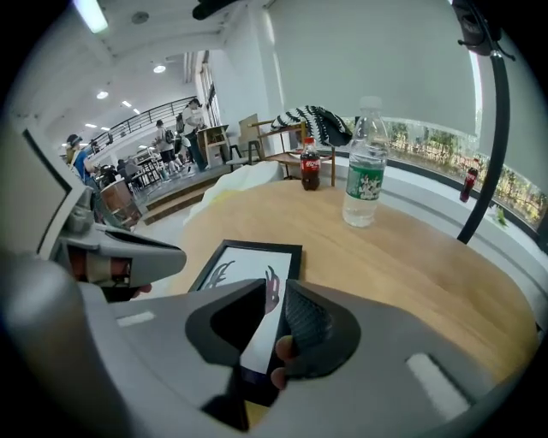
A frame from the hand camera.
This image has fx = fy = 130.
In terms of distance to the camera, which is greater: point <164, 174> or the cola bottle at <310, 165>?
point <164, 174>
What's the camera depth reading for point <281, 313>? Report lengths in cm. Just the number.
13.8
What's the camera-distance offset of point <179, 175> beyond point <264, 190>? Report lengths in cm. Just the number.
214.8
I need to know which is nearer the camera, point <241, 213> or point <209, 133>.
point <241, 213>
